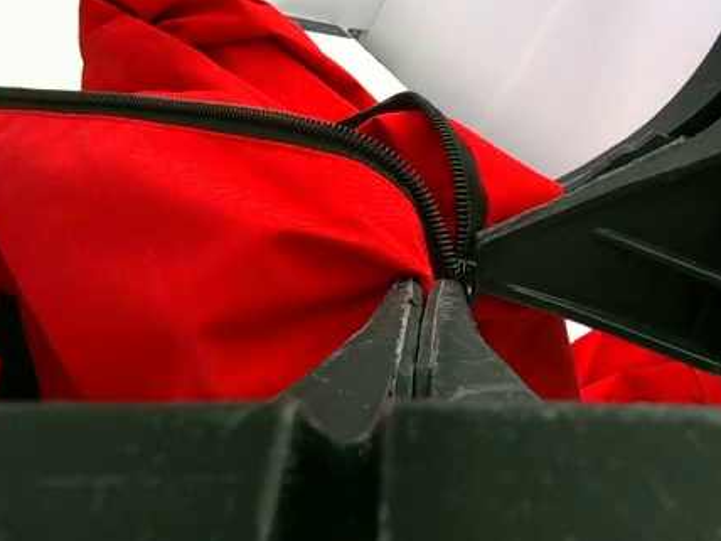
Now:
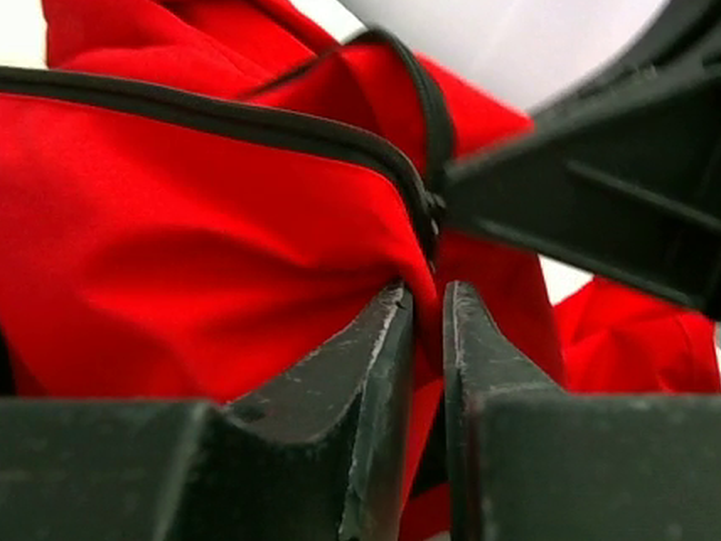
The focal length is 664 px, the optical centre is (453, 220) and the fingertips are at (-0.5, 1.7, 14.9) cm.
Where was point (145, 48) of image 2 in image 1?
[179, 88]
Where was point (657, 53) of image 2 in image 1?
[684, 120]
